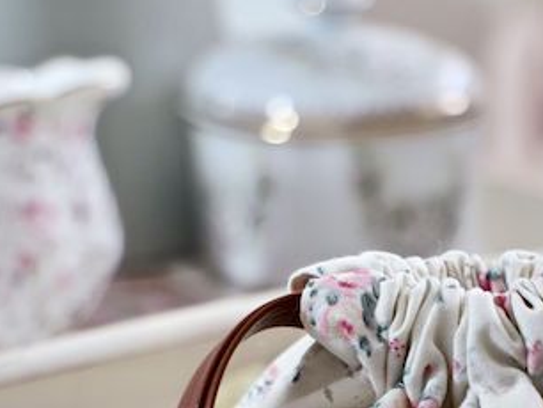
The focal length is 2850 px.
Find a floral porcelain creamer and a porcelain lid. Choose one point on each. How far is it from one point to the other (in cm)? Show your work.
Floral porcelain creamer: at (4, 192), depth ≈ 89.7 cm
Porcelain lid: at (330, 75), depth ≈ 97.5 cm
Offset in the image plane ≈ 11.1 cm
Depth offset = 97.5 - 89.7 = 7.8 cm
Total distance = √(offset in the image plane² + depth offset²) = √(11.1² + 7.8²) = 13.6 cm
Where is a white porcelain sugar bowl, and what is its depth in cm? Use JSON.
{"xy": [330, 141], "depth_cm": 96.4}
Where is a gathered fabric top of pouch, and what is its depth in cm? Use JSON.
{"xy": [476, 314], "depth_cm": 66.8}
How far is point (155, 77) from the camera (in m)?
1.022
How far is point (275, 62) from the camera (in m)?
0.982
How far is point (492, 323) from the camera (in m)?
0.669
